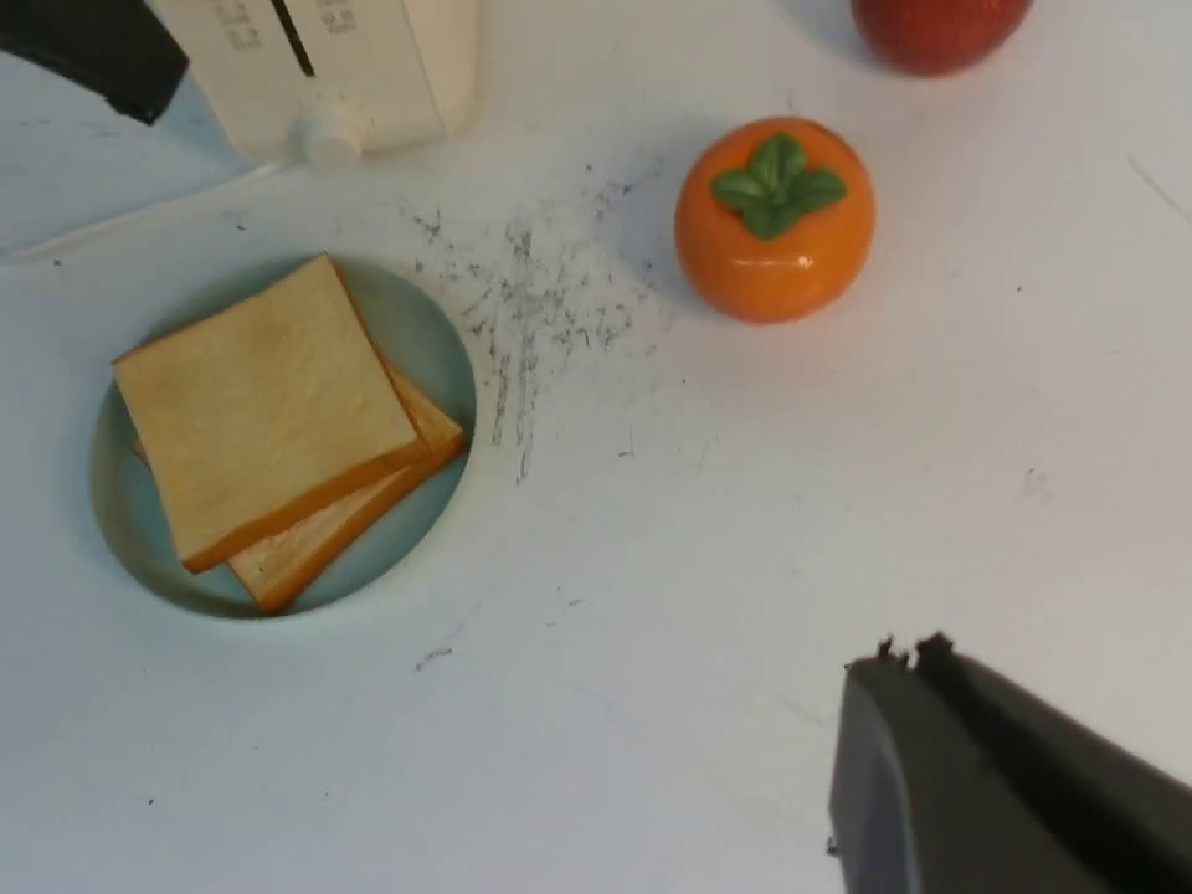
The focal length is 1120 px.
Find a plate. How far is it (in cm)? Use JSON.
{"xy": [416, 337], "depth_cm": 53.5}
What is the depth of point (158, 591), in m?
0.488
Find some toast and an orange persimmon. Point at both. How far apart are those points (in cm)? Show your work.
Toast: pixel (273, 424), depth ≈ 49.5 cm
Orange persimmon: pixel (775, 221), depth ≈ 45.6 cm
Difference in the image plane ≈ 22.5 cm
Depth difference = 49.5 - 45.6 = 3.9 cm
Total distance = √(difference in the image plane² + depth difference²) = √(22.5² + 3.9²) = 22.8 cm
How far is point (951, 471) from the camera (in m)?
0.459
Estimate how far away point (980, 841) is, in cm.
8.1
